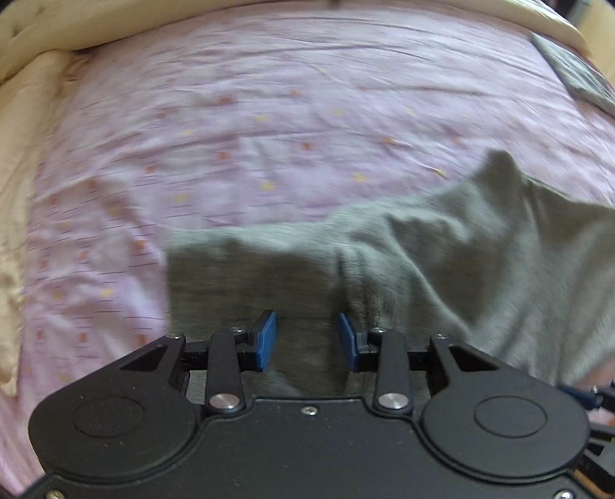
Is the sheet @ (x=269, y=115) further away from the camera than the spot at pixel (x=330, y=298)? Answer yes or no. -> Yes
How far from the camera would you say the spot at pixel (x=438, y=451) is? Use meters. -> 0.043 m
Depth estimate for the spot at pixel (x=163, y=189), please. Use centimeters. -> 24.6 cm
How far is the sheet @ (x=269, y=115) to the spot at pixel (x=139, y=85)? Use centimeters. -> 24.0 cm
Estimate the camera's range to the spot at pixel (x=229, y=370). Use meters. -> 0.075 m
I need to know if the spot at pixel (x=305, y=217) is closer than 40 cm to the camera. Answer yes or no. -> Yes
